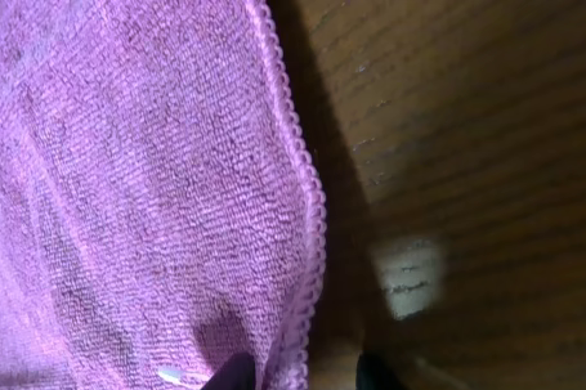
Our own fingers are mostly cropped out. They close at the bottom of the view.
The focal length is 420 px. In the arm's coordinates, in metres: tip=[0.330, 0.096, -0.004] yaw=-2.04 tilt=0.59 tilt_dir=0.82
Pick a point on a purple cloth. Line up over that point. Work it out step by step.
Purple cloth: at (110, 197)
Where the gripper would land: (304, 383)
Error right in the picture ~ -0.080 m
Error up in the picture ~ 0.032 m
Picture right, in the arm's axes = (cos(yaw), sin(yaw)) = (cos(-2.04), sin(-2.04)) = (-0.452, -0.892)
Picture up, in the arm's axes = (-sin(yaw), cos(yaw)) = (0.892, -0.452)
Move = error right * picture right + error up * picture up = -0.080 * (-0.452, -0.892) + 0.032 * (0.892, -0.452) = (0.065, 0.057) m
New position = tip + move = (0.330, 0.096) + (0.065, 0.057) = (0.395, 0.153) m
Length of the move = sqrt(0.065**2 + 0.057**2) = 0.086 m
Lined up before moving (within 0.02 m)? 0.086 >= 0.02, so no
